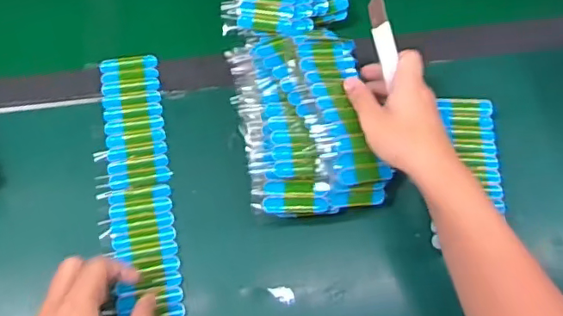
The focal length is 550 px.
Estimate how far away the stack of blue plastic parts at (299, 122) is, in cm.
54.8
